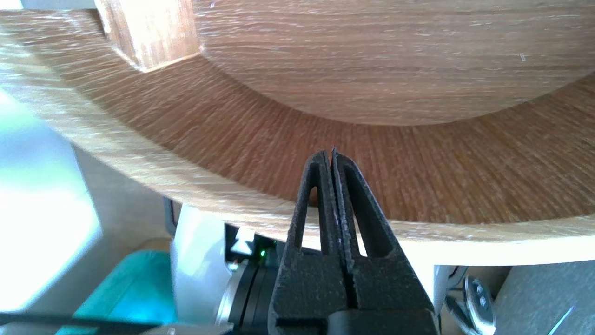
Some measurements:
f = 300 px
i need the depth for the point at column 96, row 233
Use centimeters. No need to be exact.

97 centimeters

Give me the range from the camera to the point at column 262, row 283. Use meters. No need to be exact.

0.34 meters

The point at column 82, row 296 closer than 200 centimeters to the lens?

yes

